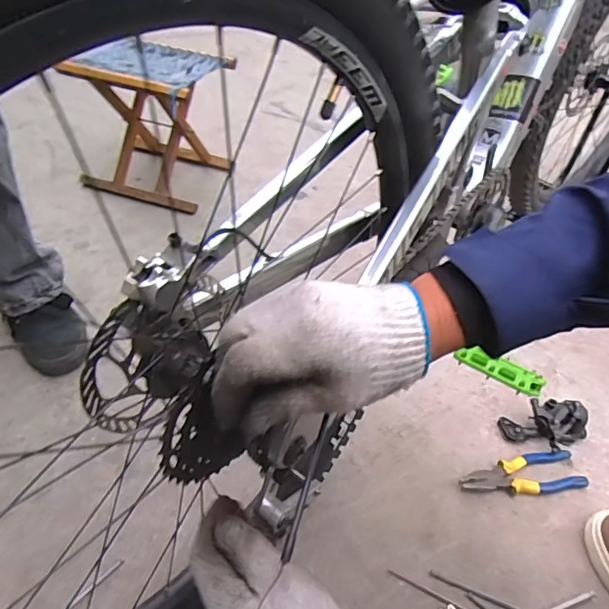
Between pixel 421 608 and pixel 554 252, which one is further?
pixel 421 608

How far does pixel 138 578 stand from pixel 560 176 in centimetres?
131.9

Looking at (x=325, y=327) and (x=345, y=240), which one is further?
(x=345, y=240)

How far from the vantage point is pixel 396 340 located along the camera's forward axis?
0.305 m

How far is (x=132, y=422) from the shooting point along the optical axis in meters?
0.441

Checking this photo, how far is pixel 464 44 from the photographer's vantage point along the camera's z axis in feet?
1.733

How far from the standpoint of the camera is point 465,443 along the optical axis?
78.6 cm

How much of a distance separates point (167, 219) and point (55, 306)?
0.381 m

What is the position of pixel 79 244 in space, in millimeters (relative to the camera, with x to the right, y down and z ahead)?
(-468, -124, 1024)

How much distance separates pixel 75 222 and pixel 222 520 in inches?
33.57

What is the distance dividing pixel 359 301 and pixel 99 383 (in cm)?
22.0

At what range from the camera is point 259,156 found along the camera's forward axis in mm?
1364

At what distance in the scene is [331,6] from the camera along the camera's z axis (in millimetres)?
306

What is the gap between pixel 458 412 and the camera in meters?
0.826

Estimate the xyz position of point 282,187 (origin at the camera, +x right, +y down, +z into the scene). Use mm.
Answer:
(-21, -112, 474)

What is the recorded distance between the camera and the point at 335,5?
0.306 metres

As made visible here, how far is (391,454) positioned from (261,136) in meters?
1.027

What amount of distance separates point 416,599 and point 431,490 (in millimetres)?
154

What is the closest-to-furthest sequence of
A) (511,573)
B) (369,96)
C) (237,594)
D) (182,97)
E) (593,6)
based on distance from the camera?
(237,594)
(369,96)
(511,573)
(593,6)
(182,97)

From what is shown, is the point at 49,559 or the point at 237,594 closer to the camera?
the point at 237,594

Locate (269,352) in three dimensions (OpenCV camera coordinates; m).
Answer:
(-0.020, 0.028, 0.287)

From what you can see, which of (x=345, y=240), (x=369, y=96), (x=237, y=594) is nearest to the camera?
(x=237, y=594)

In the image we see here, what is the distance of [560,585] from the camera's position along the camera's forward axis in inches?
25.05
